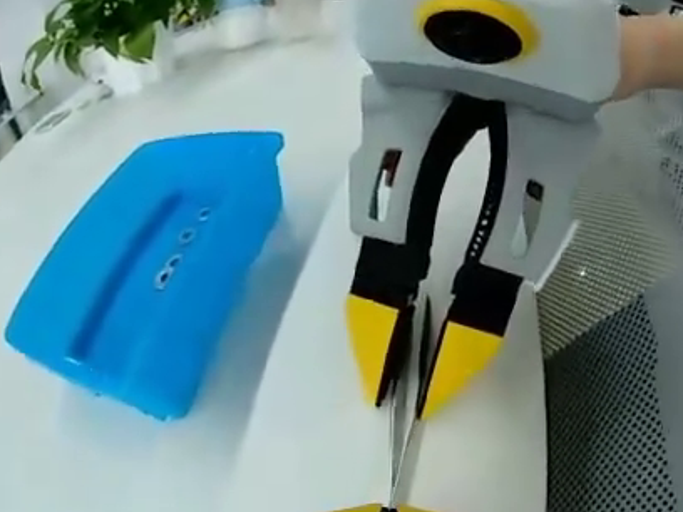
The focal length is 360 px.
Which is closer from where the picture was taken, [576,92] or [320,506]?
[576,92]

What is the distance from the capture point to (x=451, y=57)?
8.5 cm

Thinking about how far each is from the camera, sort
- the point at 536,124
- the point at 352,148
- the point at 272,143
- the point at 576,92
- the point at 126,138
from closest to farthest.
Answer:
the point at 576,92
the point at 536,124
the point at 272,143
the point at 352,148
the point at 126,138

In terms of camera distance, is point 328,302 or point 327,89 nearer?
point 328,302

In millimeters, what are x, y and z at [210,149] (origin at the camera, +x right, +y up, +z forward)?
(-92, 77, 227)

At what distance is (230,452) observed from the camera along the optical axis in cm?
13.5

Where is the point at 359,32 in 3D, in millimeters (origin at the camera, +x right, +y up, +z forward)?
(2, 67, 90)

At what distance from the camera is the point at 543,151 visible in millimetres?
102

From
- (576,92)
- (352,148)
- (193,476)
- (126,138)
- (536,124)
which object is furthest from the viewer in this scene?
(126,138)

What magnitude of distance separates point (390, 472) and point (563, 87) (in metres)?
0.153

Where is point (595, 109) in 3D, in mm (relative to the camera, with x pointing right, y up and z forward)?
(72, 50, 80)

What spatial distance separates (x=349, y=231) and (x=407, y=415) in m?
0.119

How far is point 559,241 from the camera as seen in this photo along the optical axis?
0.341ft

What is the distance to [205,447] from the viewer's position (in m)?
0.137

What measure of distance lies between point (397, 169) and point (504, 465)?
0.432 feet

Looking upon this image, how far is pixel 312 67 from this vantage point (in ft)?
1.542

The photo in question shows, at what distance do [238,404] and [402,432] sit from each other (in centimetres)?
7.8

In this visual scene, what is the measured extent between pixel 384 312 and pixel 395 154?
0.059 metres

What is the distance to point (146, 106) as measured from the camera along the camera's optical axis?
0.456 metres

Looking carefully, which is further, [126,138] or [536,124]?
[126,138]

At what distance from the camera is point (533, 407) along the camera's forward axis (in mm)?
138

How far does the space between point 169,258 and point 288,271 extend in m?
0.086

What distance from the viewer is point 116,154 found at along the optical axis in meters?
0.352
